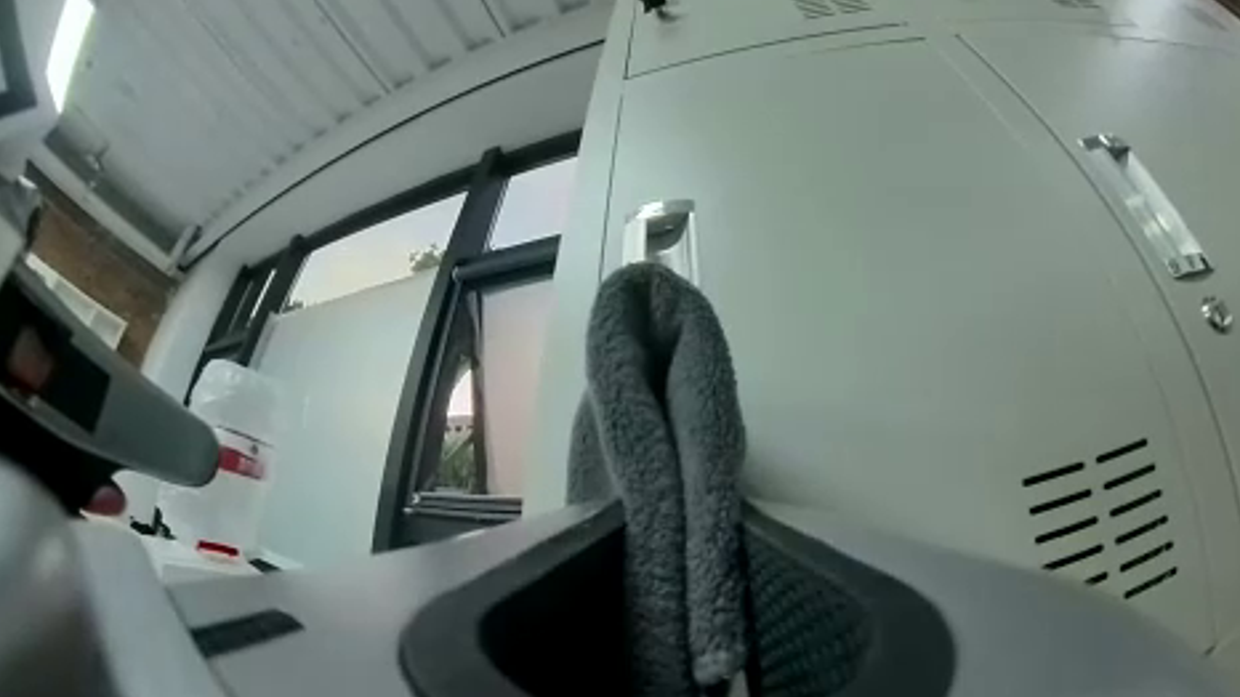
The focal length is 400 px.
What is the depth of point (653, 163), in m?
0.26
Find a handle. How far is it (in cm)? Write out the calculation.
Location: (661, 235)
Opposite edges: (623, 242), (695, 242)
Apparent size = 695 - 623 = 72 px
Actual size ≈ 4.1 cm
Depth = focal length * actual size / apparent size = 400 * 4.1 / 72 = 22.8 cm
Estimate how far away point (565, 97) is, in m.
1.60
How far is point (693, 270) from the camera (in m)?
0.21
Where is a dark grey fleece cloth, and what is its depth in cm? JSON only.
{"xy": [661, 440], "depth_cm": 9.9}
